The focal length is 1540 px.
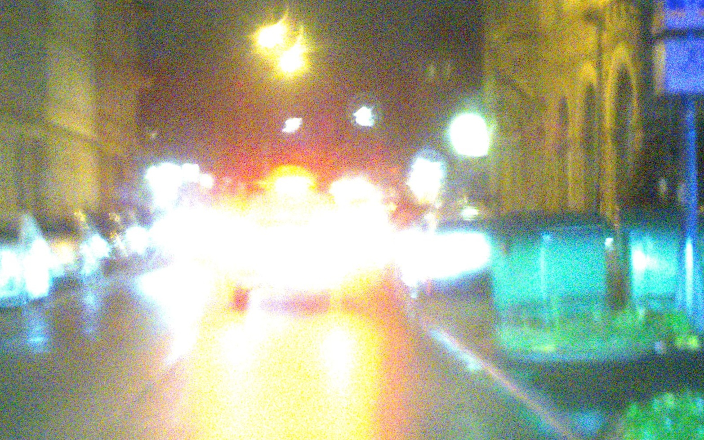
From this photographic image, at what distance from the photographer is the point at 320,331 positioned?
19.5 metres

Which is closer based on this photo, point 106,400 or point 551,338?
point 106,400

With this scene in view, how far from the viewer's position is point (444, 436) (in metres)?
10.4

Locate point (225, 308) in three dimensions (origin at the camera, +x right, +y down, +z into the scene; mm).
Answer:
(-1924, 1349, 23475)

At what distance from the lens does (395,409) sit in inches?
469

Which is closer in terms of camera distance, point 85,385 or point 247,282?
point 85,385

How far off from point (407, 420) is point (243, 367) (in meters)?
3.73

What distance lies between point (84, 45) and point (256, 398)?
4914 cm

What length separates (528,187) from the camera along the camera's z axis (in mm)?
42082

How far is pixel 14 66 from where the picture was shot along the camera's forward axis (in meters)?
46.2

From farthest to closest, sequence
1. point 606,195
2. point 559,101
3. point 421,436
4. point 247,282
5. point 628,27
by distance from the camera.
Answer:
point 559,101 > point 606,195 > point 628,27 > point 247,282 > point 421,436

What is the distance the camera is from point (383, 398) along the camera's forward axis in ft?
40.6

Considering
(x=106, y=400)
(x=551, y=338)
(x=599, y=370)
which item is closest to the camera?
(x=106, y=400)

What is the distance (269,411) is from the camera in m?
11.6

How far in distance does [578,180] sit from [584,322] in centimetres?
1919

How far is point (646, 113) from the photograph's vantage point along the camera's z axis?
28.5 m

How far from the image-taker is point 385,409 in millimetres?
11927

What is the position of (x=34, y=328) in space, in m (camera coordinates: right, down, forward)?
(-5.04, 1.71, 24.35)

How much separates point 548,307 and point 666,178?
8322 mm

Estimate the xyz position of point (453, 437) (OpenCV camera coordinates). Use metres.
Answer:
(0.68, 1.45, 10.36)

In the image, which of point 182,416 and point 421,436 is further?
point 182,416

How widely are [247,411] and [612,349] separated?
17.7ft

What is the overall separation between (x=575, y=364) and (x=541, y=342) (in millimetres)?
1204
